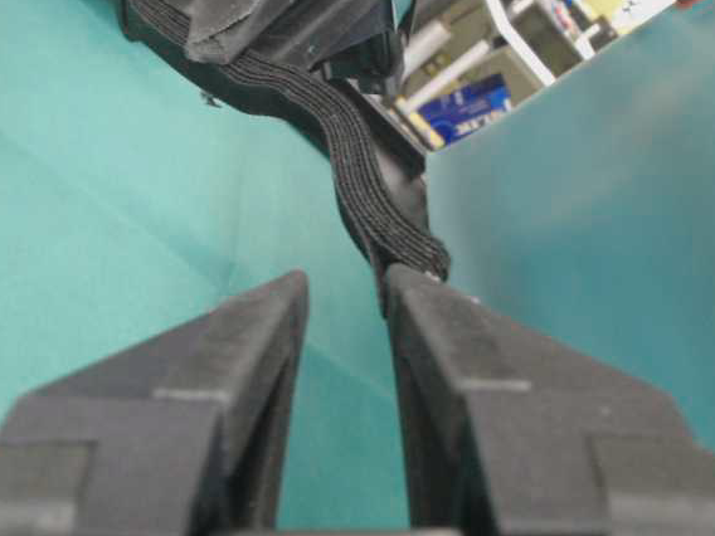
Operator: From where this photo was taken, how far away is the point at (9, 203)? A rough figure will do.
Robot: 40 centimeters
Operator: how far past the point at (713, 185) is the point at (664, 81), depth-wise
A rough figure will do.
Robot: 12 centimeters
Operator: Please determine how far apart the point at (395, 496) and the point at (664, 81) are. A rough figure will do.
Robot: 45 centimeters
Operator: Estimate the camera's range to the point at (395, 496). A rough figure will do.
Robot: 53 centimeters
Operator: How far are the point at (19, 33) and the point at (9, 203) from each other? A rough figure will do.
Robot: 14 centimeters
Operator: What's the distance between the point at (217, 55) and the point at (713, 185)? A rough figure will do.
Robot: 54 centimeters
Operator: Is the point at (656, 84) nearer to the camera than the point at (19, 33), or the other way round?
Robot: the point at (19, 33)
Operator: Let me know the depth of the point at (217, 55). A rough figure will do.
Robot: 18 centimeters
